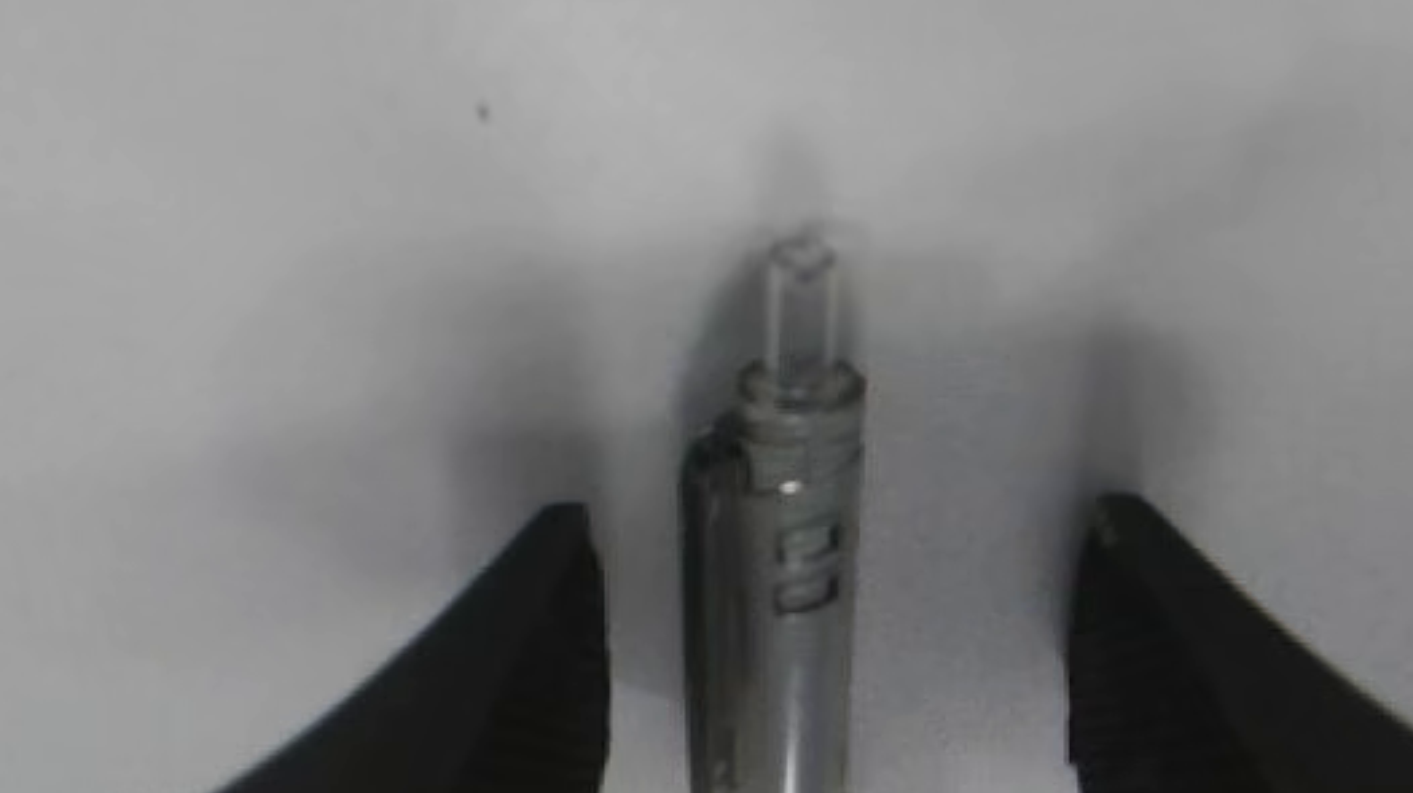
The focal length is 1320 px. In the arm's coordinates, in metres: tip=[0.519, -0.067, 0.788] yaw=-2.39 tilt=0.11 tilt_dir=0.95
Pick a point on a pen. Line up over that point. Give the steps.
Pen: pixel (788, 665)
Spot straight below the gripper: (830, 537)
Gap right in the image ≈ -0.003 m
Gap up in the image ≈ -0.006 m
Image right, in the arm's axes = (cos(yaw), sin(yaw)) = (cos(-2.39), sin(-2.39)) = (-0.731, -0.683)
Image up, in the arm's axes = (-sin(yaw), cos(yaw)) = (0.683, -0.731)
Move = gap right · image right + gap up · image up = -0.003 · (-0.731, -0.683) + (-0.006) · (0.683, -0.731) = (-0.002, 0.006) m
Target = tip + move = (0.519, -0.067) + (-0.002, 0.006) = (0.517, -0.061) m
Distance to move = √((-0.002)² + 0.006²) = 0.006 m
Already lined up (within 0.02 m)? 0.006 < 0.02, so yes
